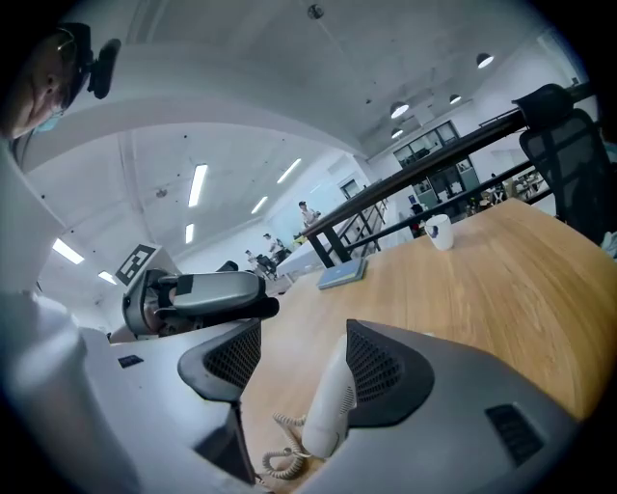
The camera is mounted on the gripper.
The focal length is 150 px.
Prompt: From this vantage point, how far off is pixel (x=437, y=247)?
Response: 0.37 meters

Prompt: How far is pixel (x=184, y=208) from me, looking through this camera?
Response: 3.29 meters

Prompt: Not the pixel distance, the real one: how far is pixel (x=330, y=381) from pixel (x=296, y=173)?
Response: 5.62 meters

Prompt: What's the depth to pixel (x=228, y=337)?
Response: 0.06 meters

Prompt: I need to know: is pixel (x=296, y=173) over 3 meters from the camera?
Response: yes

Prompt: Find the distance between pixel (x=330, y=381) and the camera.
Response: 0.23 meters

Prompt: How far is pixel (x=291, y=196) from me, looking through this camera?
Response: 5.28 meters

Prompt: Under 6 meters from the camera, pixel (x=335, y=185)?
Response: yes

